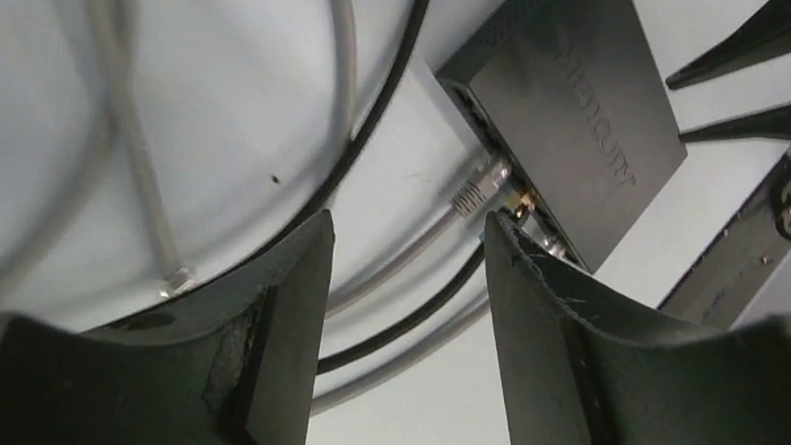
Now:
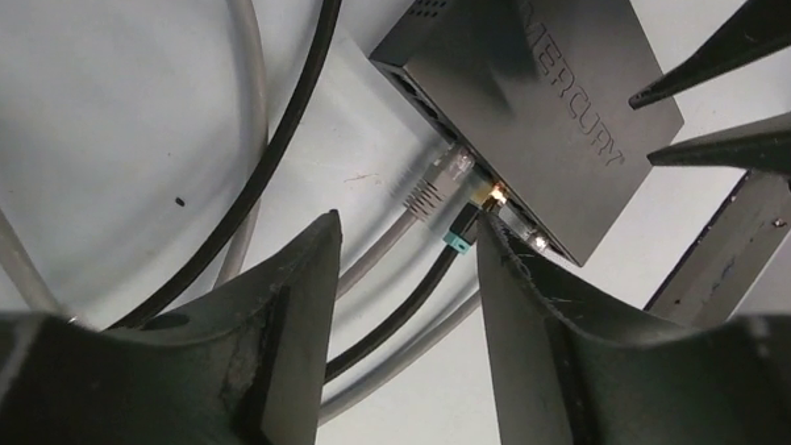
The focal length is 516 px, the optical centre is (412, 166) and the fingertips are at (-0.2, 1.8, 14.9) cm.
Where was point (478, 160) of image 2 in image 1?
[515, 169]
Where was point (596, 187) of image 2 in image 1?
[610, 204]
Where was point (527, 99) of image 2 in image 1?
[560, 120]
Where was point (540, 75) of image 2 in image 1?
[572, 102]
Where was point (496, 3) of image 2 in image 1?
[543, 39]
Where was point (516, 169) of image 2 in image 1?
[546, 180]
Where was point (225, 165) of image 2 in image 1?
[314, 153]
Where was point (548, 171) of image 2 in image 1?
[571, 185]
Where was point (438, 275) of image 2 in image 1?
[474, 266]
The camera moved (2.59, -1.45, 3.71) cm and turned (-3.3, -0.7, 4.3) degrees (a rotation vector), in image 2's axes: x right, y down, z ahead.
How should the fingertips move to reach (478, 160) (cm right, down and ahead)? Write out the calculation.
Same point in image 1: (515, 169)
Lens distortion: small
With the camera's turn undone = (515, 169) rotated by (3.3, 0.7, -4.3) degrees = (521, 131)
Parallax in x = 521 - 478 = 43 px
Pixels from centre = 521 - 412 = 109 px
Depth = (focal length * move right - pixels from centre * move ahead) / parallax = (516 * 2.59 - 109 * 3.71) / 43 = (1336.44 - 404.39) / 43 = 932.05 / 43 = 21.7 cm
Right of the camera = (x - centre x) * depth / focal length = (478 - 412) * 21.7 / 516 = 2.8 cm
Down from the camera = (y - centre y) * depth / focal length = (160 - 166) * 21.7 / 516 = -0.3 cm
Offset = (right, down, depth) - fingertips = (2.8, -0.3, 21.7) - (-0.2, 1.8, 14.9) = (3.0, -2.1, 6.8) cm
Is that point where the fingertips would close? no
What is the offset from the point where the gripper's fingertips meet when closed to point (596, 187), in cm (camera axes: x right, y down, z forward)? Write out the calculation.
Same point in image 1: (610, 204)
Lens distortion: small
With the camera's turn undone = (610, 204) rotated by (3.3, 0.7, -4.3) degrees = (618, 159)
Parallax in y = 159 - 187 = -28 px
Pixels from centre = 159 - 166 = -7 px
Depth = (focal length * move down - pixels from centre * move ahead) / parallax = (516 * (-1.45) - (-7) * 3.71) / (-28) = (-748.2 - (-25.97)) / (-28) = -722.23 / (-28) = 25.8 cm
Right of the camera = (x - centre x) * depth / focal length = (596 - 412) * 25.8 / 516 = 9.2 cm
Down from the camera = (y - centre y) * depth / focal length = (187 - 166) * 25.8 / 516 = 1.1 cm
Offset = (right, down, depth) - fingertips = (9.2, 1.1, 25.8) - (-0.2, 1.8, 14.9) = (9.4, -0.7, 10.9) cm
Is that point where the fingertips would close? no
